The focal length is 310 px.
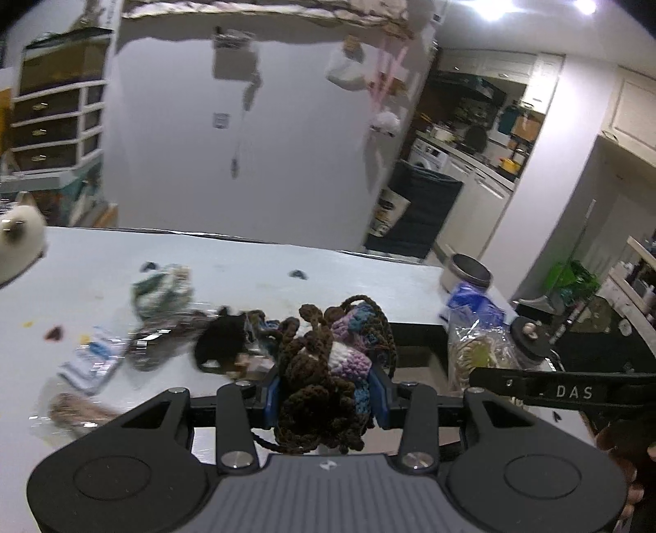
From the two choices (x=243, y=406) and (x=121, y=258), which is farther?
(x=121, y=258)

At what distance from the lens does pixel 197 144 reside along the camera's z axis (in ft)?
3.089

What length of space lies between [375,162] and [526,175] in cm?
119.2

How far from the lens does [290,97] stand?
2.931 feet

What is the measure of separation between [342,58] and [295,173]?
0.483 meters

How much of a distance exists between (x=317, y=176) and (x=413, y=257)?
2.241 ft

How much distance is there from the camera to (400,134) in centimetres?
104.6

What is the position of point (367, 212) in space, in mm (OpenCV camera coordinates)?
(172, -371, 1266)

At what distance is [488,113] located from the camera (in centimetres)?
230.1

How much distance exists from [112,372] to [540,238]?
1964 millimetres

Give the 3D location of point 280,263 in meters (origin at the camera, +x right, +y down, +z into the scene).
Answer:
(-0.085, -0.066, 0.551)

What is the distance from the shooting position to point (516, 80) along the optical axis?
1530 millimetres

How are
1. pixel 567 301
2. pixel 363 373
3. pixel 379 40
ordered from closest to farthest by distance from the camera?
pixel 363 373, pixel 379 40, pixel 567 301

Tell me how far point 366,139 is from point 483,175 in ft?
4.632

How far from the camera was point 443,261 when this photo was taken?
2.458m

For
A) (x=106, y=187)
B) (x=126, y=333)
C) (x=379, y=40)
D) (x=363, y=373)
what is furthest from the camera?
(x=106, y=187)

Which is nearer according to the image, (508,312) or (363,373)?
(363,373)

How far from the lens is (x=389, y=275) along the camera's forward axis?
61.6 cm

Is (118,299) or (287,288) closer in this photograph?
(118,299)

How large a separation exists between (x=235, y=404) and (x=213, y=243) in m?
0.510

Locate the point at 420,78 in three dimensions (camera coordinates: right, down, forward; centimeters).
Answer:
(35.1, -83.8, 89.6)

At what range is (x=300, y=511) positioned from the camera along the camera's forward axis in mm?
46

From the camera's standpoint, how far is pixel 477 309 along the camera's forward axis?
51.2cm
